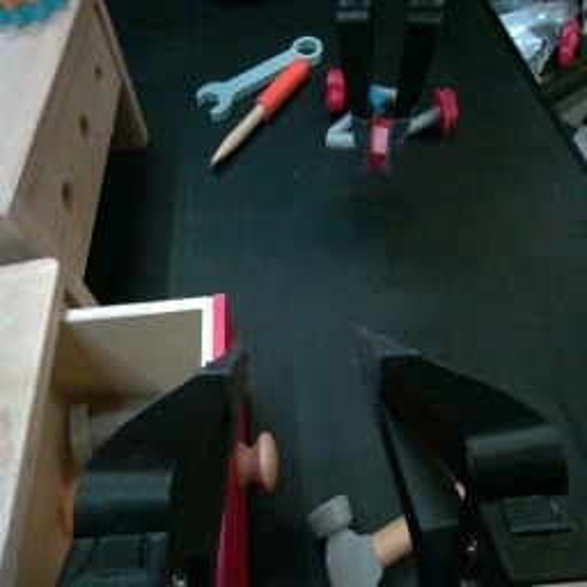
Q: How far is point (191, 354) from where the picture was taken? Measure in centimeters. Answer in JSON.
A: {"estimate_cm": 19.2}
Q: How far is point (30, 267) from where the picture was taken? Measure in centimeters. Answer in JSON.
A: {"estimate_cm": 16.8}
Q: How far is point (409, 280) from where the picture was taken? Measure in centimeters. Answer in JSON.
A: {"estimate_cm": 25.9}
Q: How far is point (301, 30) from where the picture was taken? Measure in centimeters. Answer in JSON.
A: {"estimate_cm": 39.7}
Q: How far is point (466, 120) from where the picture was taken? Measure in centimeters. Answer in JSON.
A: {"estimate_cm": 32.3}
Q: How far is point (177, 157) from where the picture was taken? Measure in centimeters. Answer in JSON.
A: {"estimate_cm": 32.5}
